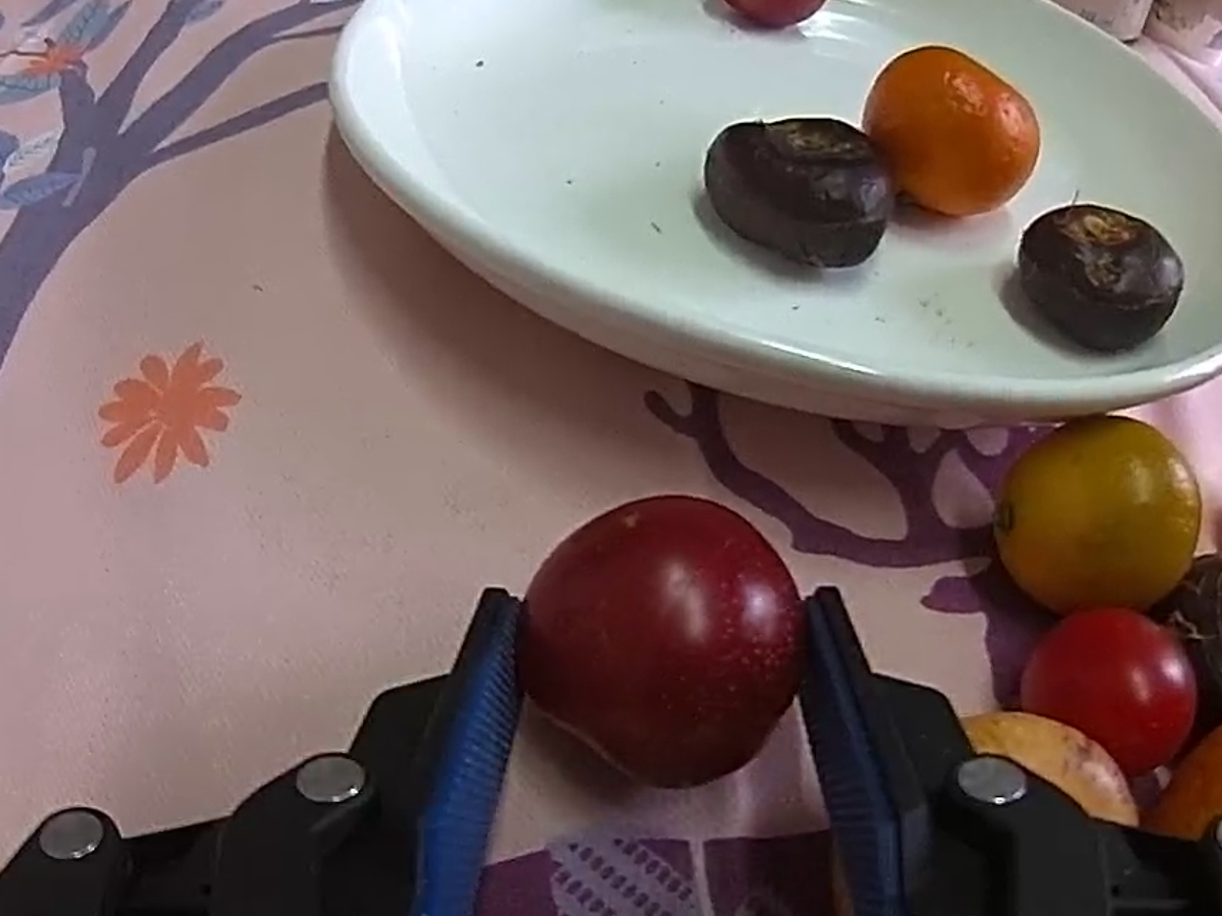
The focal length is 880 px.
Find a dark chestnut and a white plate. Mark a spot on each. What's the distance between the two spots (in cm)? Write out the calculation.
Dark chestnut: pixel (801, 189), depth ≈ 18.3 cm
White plate: pixel (539, 86), depth ≈ 24.6 cm
Difference in the image plane ≈ 8.1 cm
Depth difference = 24.6 - 18.3 = 6.3 cm
Total distance = sqrt(difference in the image plane^2 + depth difference^2) = sqrt(8.1^2 + 6.3^2) = 10.3 cm
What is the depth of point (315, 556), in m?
0.143
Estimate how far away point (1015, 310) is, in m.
0.193
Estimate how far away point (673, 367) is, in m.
0.147
